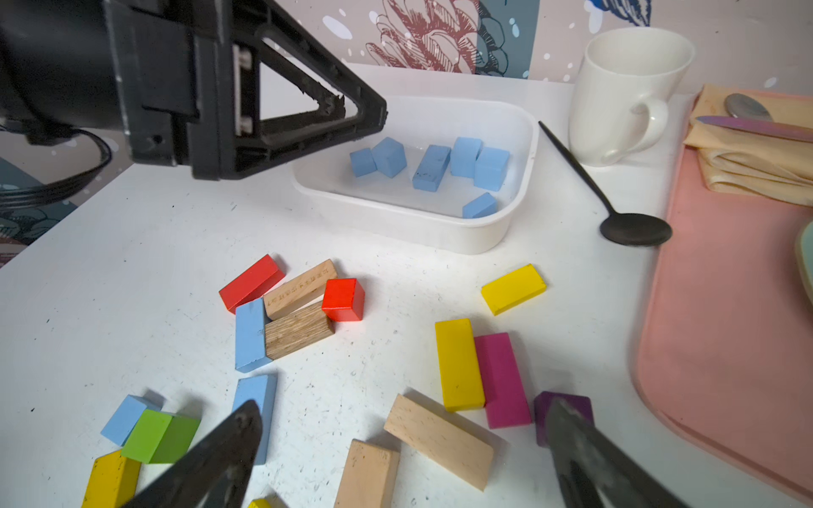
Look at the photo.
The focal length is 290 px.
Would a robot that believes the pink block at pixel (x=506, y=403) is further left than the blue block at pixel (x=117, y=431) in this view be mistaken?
Yes.
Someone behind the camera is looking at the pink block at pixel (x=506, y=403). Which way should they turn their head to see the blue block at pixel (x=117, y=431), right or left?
Left.
